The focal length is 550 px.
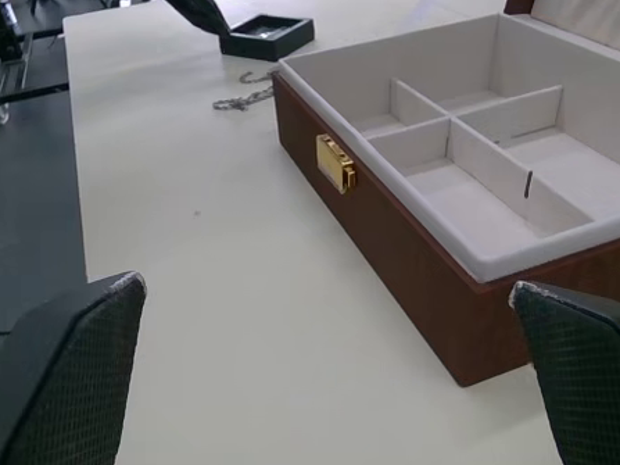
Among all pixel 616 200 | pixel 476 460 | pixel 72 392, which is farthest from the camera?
pixel 616 200

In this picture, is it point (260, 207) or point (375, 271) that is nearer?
point (375, 271)

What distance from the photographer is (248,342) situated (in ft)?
0.77

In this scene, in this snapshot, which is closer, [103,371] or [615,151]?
[103,371]

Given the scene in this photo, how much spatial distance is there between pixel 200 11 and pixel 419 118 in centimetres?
26.0

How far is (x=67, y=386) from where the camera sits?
0.215 feet

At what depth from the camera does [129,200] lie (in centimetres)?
33.3

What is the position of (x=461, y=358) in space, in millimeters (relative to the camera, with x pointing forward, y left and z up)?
(201, -56, -47)

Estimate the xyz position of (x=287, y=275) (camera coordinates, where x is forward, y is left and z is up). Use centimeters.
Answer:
(26.7, 1.1, -2.2)

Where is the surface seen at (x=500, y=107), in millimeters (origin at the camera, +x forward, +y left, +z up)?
(328, -112, 74)

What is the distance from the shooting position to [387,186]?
0.756 ft

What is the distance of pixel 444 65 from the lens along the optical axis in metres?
0.38

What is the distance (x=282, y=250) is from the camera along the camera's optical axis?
283 millimetres

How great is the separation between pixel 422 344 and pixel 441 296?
0.03 m

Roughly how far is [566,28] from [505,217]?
0.520 feet

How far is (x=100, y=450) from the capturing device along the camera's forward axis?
0.249ft

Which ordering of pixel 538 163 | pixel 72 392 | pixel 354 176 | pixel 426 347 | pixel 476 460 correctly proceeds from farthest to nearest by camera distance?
pixel 538 163
pixel 354 176
pixel 426 347
pixel 476 460
pixel 72 392

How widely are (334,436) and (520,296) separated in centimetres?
11.8

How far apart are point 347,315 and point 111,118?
291mm

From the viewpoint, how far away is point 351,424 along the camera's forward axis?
198 millimetres

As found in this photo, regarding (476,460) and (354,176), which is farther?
(354,176)

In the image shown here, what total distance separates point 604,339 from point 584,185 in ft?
0.82

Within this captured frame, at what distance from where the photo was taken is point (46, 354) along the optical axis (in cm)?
6.4
